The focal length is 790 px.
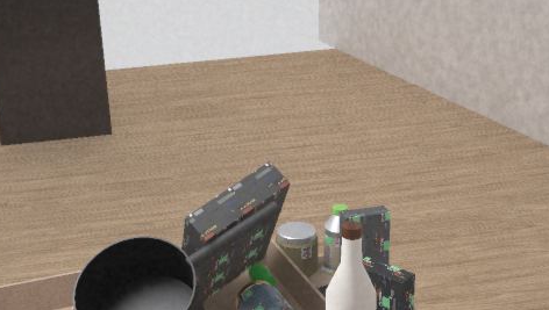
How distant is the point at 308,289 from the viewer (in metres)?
1.47

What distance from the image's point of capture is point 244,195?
1315mm

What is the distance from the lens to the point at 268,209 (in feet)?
4.20

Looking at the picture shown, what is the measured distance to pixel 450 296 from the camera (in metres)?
2.76

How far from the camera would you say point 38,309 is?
1509 mm

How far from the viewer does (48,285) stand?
1.50 metres

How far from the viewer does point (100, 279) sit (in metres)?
1.32

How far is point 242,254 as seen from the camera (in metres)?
1.47
